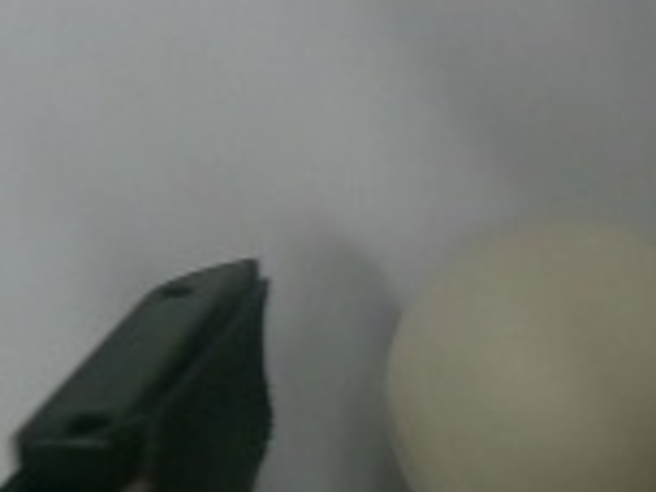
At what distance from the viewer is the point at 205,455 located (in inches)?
3.12

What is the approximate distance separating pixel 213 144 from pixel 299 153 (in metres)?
0.012

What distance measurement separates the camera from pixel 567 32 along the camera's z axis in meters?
0.132

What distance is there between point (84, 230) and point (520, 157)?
60mm

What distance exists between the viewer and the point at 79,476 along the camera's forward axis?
6.6 centimetres

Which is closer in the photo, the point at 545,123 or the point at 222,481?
the point at 222,481

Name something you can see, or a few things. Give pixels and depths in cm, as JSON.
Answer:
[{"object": "white ball", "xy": [567, 403], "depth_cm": 9.3}]

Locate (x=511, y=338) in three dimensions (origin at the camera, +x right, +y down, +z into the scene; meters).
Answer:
(0.019, 0.010, 0.095)

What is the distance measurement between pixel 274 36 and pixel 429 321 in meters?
0.053

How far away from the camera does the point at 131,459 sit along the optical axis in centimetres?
6.7

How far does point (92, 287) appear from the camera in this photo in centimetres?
13.1

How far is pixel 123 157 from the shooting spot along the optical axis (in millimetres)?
132

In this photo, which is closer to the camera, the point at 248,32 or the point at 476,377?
the point at 476,377

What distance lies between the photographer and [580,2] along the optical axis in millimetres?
132

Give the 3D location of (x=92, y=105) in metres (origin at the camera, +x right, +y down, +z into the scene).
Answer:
(-0.031, -0.019, 0.133)

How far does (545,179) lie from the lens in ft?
0.425

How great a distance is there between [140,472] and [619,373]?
49 millimetres
